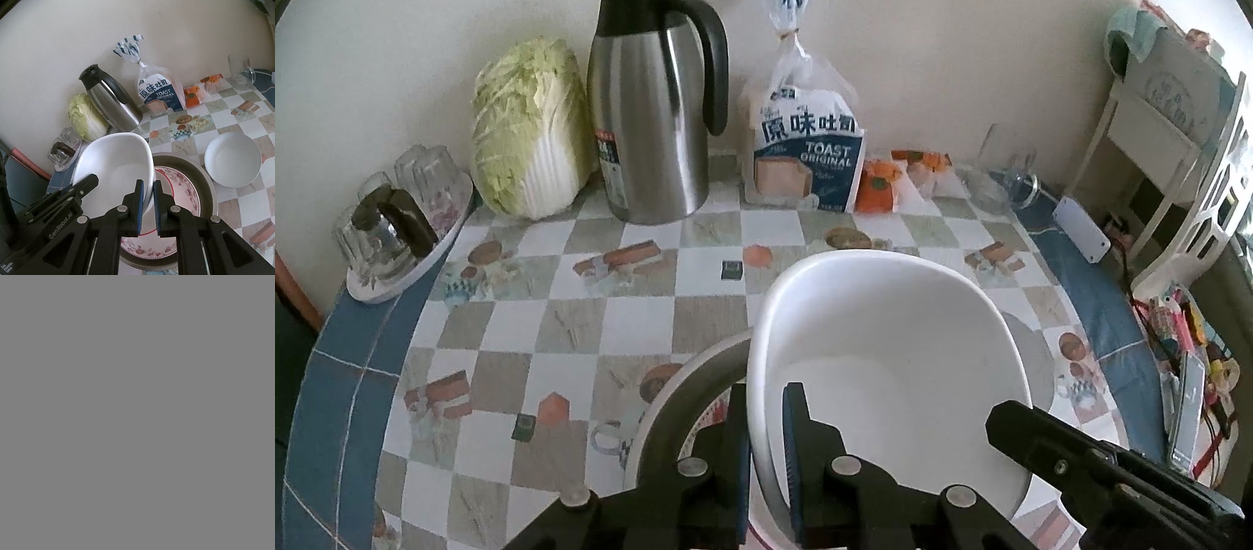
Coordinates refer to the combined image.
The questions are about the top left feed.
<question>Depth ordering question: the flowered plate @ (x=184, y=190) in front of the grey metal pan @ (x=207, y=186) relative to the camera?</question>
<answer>No.</answer>
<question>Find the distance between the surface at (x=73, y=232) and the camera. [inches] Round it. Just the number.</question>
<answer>2</answer>
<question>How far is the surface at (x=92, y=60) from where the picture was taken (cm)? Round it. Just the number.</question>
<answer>44</answer>
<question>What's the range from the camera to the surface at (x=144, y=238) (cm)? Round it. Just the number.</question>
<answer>19</answer>
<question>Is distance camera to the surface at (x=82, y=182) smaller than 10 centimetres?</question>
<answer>No.</answer>
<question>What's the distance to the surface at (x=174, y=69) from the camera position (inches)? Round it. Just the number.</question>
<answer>17</answer>
